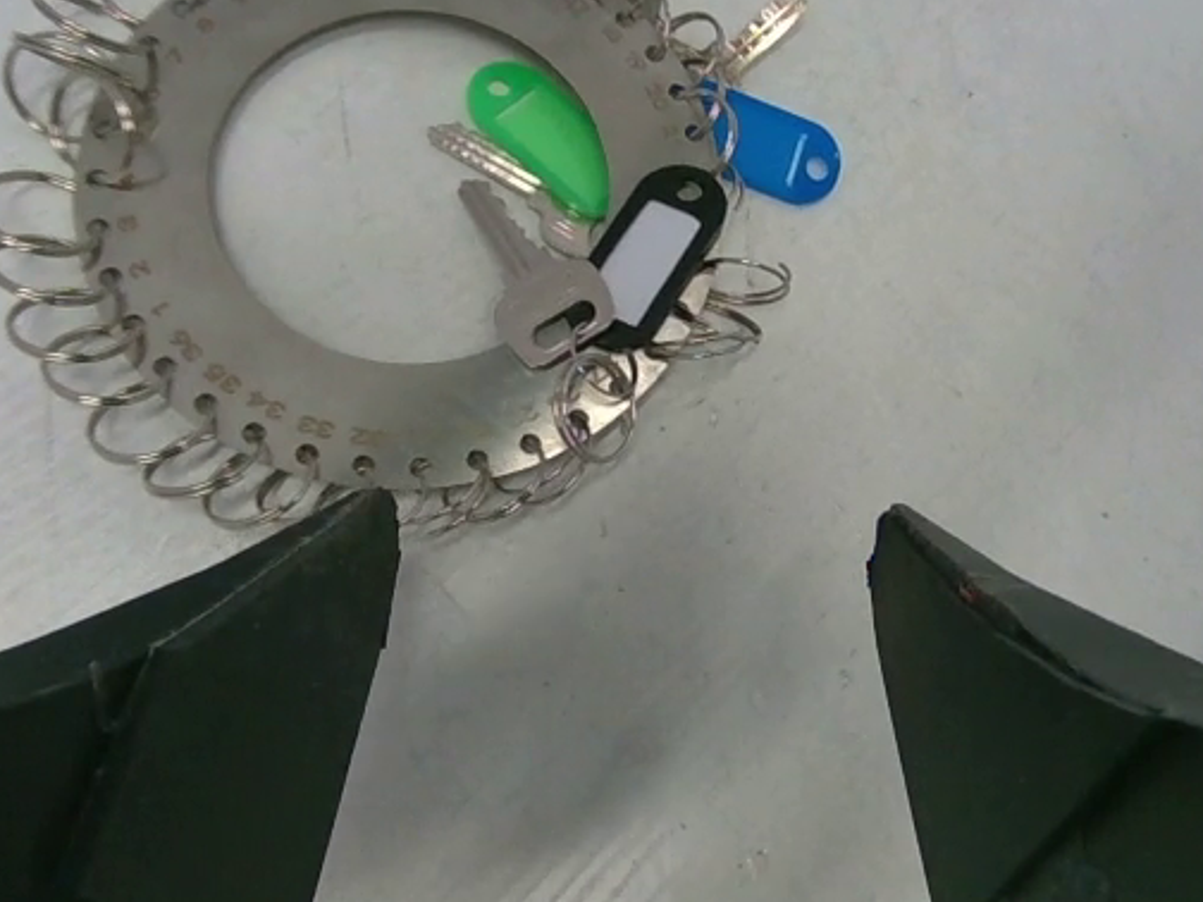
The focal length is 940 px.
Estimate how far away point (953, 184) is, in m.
0.25
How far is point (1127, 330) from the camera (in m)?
0.26
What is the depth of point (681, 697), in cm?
20.3
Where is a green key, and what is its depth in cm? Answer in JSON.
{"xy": [526, 113], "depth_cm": 22.4}
